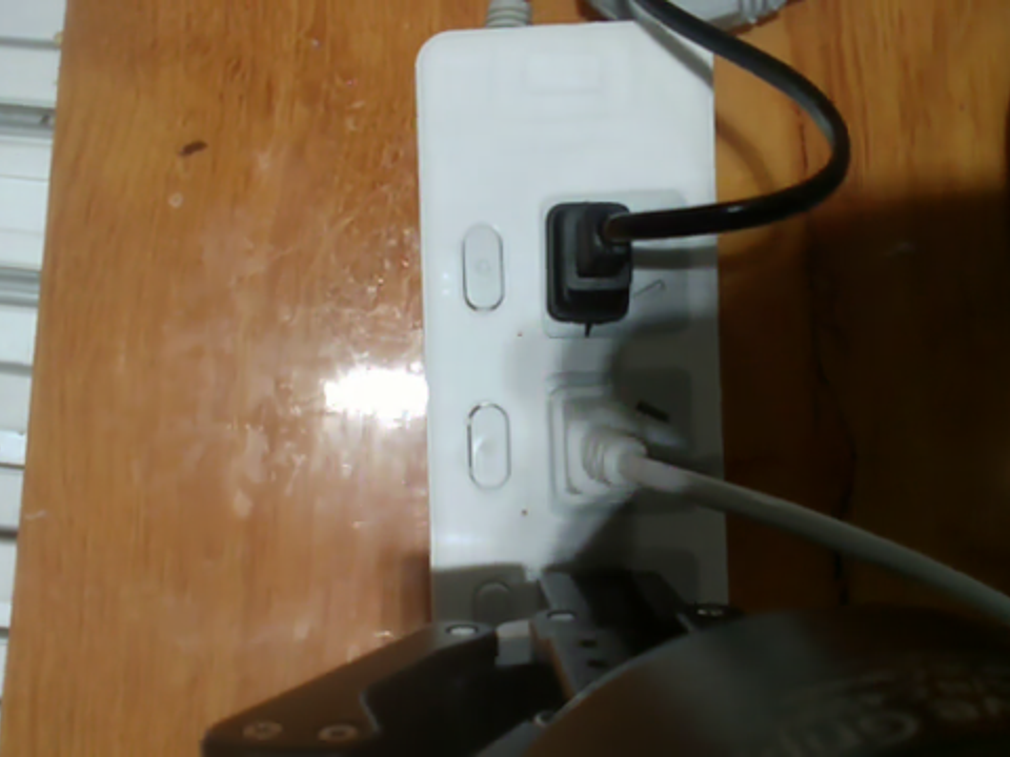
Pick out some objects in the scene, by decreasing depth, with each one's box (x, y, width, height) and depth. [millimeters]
- white power strip: [417, 23, 309, 599]; 219 mm
- white power plug: [549, 383, 143, 126]; 219 mm
- black power plug: [547, 202, 86, 126]; 206 mm

